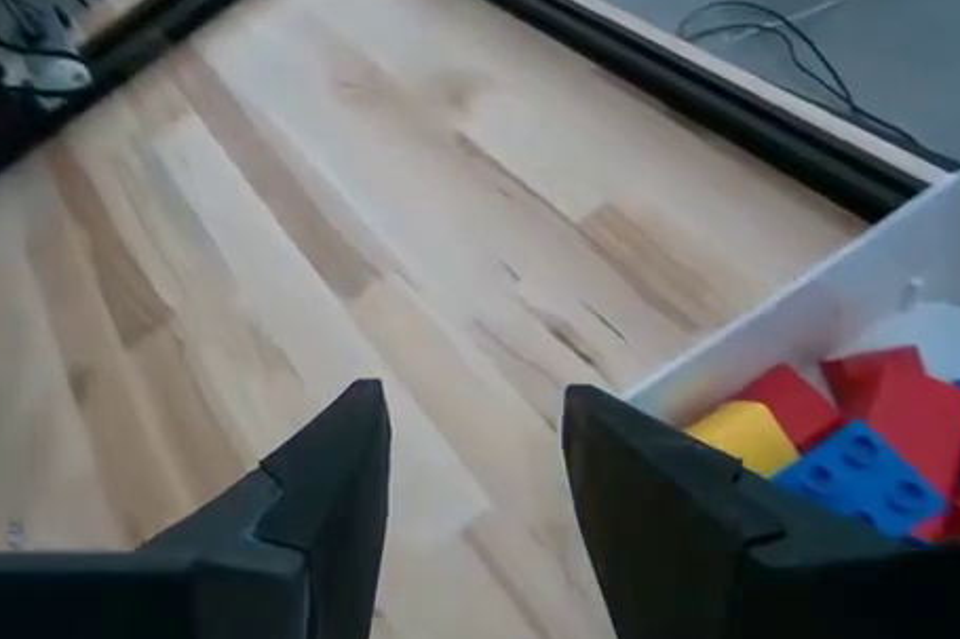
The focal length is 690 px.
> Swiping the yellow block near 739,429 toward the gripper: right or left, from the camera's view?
Left
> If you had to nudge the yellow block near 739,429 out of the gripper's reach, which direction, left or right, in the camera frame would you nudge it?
Right
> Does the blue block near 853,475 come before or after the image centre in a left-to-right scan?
After
